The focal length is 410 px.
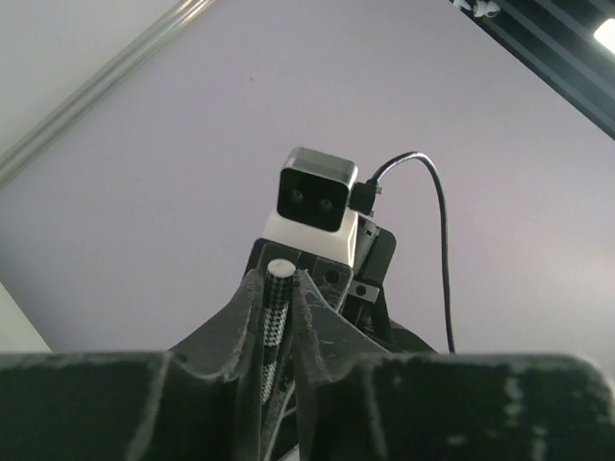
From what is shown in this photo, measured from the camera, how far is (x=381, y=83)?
0.750 metres

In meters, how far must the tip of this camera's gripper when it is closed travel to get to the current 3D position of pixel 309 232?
0.095

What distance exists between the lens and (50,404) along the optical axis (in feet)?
0.101

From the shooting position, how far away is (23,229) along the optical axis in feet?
2.354

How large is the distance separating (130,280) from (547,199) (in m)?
0.725

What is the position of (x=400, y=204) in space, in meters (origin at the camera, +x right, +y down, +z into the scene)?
(0.158, -0.045, 0.718)

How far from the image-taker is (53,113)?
0.725 m

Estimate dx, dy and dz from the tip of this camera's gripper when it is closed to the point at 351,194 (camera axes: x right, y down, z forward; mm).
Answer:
(35, -39, 85)

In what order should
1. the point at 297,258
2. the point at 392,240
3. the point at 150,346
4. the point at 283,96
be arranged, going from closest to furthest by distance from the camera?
the point at 297,258 → the point at 392,240 → the point at 150,346 → the point at 283,96

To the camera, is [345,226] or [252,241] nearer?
[345,226]

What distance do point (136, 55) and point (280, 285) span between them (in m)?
0.767

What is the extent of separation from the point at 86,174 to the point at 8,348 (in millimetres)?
325

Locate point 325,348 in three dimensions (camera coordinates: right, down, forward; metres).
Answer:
(0.003, 0.023, 0.082)

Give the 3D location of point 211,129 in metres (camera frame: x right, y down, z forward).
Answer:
(-0.176, -0.185, 0.745)

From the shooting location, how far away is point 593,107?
1959 millimetres

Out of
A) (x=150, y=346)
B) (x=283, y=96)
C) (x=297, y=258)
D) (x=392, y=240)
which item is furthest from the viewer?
(x=283, y=96)

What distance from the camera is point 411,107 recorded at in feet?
2.435

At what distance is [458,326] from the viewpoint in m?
0.686

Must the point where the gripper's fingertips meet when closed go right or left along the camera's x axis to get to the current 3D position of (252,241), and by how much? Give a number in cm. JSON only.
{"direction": "left", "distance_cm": 8.6}

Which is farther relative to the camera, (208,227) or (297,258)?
(208,227)

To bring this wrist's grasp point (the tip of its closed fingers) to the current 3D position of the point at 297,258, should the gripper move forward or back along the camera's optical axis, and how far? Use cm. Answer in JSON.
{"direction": "forward", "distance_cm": 7.7}

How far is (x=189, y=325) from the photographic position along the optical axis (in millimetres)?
690

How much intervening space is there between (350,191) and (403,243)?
496 mm

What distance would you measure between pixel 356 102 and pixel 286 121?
5.06 inches

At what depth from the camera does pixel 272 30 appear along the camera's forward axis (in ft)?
2.527

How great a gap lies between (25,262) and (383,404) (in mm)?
847

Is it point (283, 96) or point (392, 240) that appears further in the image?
point (283, 96)
